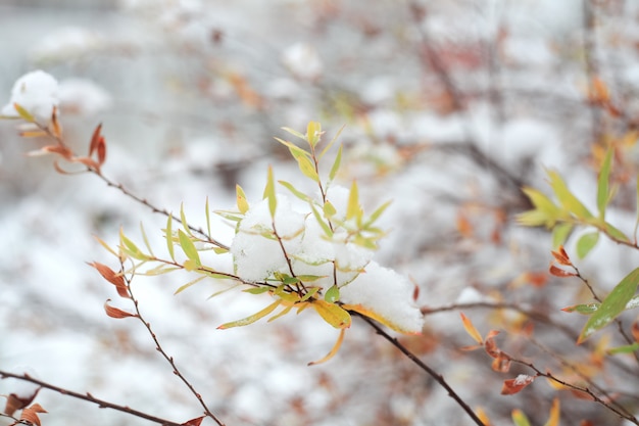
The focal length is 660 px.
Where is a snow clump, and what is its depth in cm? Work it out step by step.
Position in the image: (322, 259)
Endpoints: (242, 221), (422, 315)
Span in pixels = sqrt((422 - 242)**2 + (315 - 221)**2) = 203 px
True span ~ 9.8 cm
Distance from the camera = focal length * true span / span in pixels = 660 * 9.8 / 203 = 31.9 cm
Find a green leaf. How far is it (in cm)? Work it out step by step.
Position in the image: (604, 183)
Endpoints: (600, 218), (610, 146)
Span in pixels = sqrt((610 - 600)**2 + (218 - 146)**2) = 73 px
True span ~ 3.6 cm
Distance from the camera = focal length * true span / span in pixels = 660 * 3.6 / 73 = 32.5 cm
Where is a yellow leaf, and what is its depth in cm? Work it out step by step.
Position in the image: (376, 318)
Endpoints: (343, 304), (416, 333)
Span in pixels = sqrt((416 - 343)**2 + (333 - 304)**2) = 79 px
True span ~ 4.1 cm
Distance from the camera = focal length * true span / span in pixels = 660 * 4.1 / 79 = 34.3 cm
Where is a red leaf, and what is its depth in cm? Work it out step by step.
Position in the image: (112, 278)
Endpoints: (94, 262), (130, 296)
Span in pixels = sqrt((130 - 94)**2 + (296 - 262)**2) = 50 px
True span ~ 2.6 cm
Distance from the camera = focal length * true span / span in pixels = 660 * 2.6 / 50 = 34.3 cm
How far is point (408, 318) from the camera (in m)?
0.351
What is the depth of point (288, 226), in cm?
31.1
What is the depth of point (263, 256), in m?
0.318
